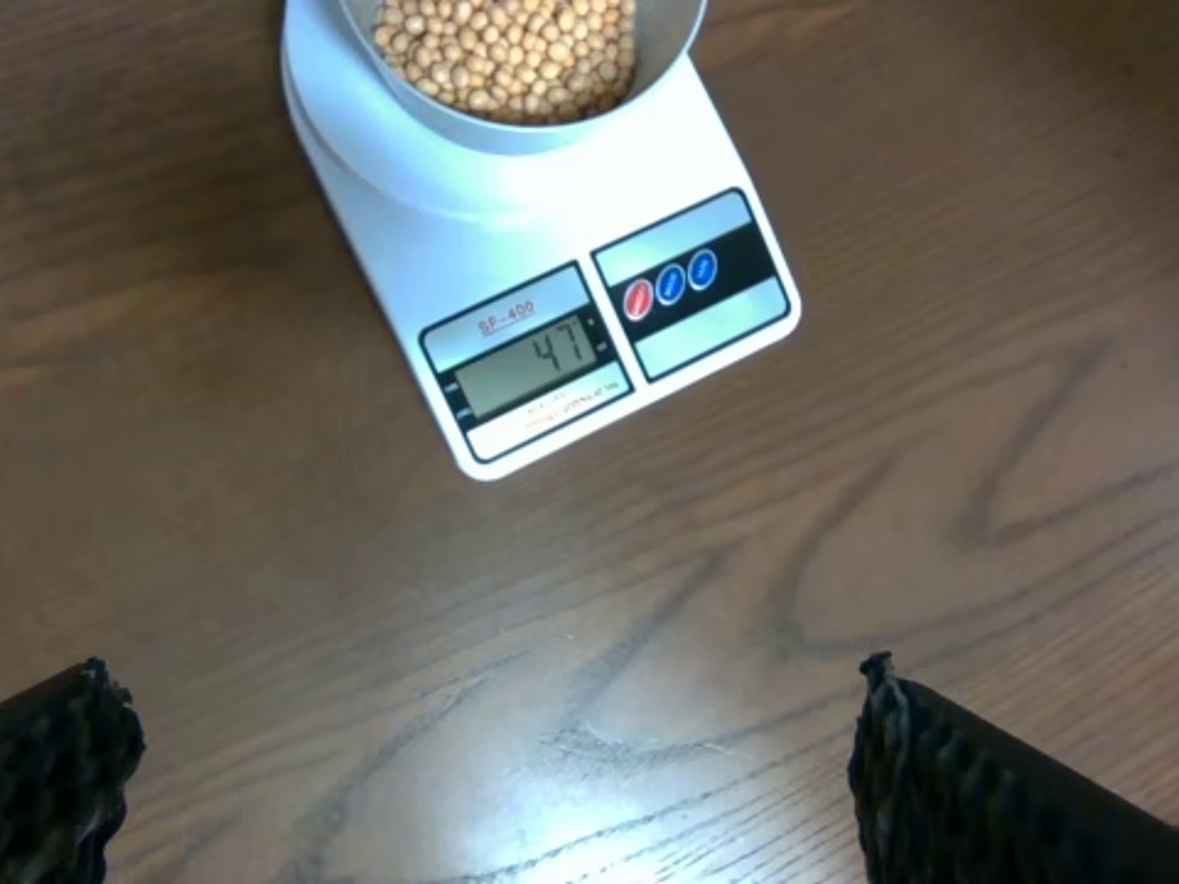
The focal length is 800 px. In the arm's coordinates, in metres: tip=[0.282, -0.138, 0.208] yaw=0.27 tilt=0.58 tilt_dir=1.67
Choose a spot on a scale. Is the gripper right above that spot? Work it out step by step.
Scale: pixel (575, 266)
Going straight down, the gripper lands at: (437, 591)
Gap right in the picture ≈ 0.049 m
Gap up in the picture ≈ 0.123 m
Picture right, in the arm's axes = (cos(yaw), sin(yaw)) = (cos(0.27), sin(0.27)) = (0.964, 0.267)
Picture up, in the arm's axes = (-sin(yaw), cos(yaw)) = (-0.267, 0.964)
Move = gap right × picture right + gap up × picture up = 0.049 × (0.964, 0.267) + 0.123 × (-0.267, 0.964) = (0.014, 0.132) m
Goal = tip + move = (0.282, -0.138) + (0.014, 0.132) = (0.296, -0.006) m
Length of the move = √(0.014² + 0.132²) = 0.133 m
Lined up (within 0.02 m)? 0.133 ≥ 0.02, so no
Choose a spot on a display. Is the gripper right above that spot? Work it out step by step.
Display: pixel (541, 357)
Going straight down, the gripper lands at: (437, 591)
Gap right in the picture ≈ 0.036 m
Gap up in the picture ≈ 0.090 m
Picture right, in the arm's axes = (cos(yaw), sin(yaw)) = (cos(0.27), sin(0.27)) = (0.964, 0.267)
Picture up, in the arm's axes = (-sin(yaw), cos(yaw)) = (-0.267, 0.964)
Move = gap right × picture right + gap up × picture up = 0.036 × (0.964, 0.267) + 0.090 × (-0.267, 0.964) = (0.011, 0.096) m
Goal = tip + move = (0.282, -0.138) + (0.011, 0.096) = (0.293, -0.042) m
Length of the move = √(0.011² + 0.096²) = 0.097 m
Lined up (within 0.02 m)? 0.097 ≥ 0.02, so no
